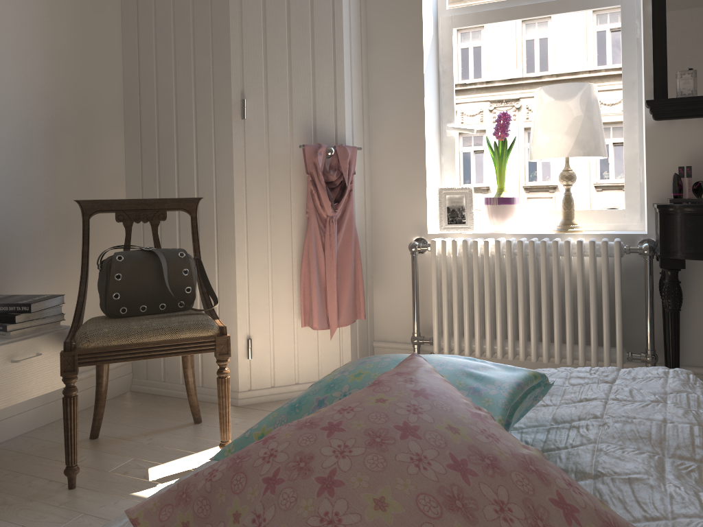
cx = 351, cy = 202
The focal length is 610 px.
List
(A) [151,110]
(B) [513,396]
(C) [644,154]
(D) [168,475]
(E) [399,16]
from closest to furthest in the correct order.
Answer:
1. (B) [513,396]
2. (D) [168,475]
3. (C) [644,154]
4. (A) [151,110]
5. (E) [399,16]

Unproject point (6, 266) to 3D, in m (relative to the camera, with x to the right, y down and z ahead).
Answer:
(-1.30, 0.24, 2.28)

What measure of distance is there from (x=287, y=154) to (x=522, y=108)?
46.7 inches

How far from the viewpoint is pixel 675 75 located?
2466mm

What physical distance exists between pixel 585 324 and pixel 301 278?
1236 mm

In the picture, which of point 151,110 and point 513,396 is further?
point 151,110

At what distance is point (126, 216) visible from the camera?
2.37 m

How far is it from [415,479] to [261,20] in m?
2.41

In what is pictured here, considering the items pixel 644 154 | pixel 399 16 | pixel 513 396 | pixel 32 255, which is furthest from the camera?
pixel 399 16

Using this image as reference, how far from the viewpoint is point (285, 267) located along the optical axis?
8.75 feet

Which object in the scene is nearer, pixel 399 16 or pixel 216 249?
pixel 216 249

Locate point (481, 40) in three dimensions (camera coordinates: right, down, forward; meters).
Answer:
(0.65, -0.81, 3.05)

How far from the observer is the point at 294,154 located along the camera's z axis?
2683mm

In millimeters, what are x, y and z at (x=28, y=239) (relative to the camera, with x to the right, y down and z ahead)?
(-1263, 143, 2368)

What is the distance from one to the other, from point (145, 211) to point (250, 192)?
0.44m

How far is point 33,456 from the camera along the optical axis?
210cm

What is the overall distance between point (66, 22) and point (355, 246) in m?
1.57

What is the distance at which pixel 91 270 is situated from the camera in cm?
264

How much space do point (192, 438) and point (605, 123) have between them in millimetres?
2235

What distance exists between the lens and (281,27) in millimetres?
2663

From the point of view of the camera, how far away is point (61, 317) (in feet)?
6.95

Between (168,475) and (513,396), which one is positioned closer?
(513,396)

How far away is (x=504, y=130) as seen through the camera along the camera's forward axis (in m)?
2.83
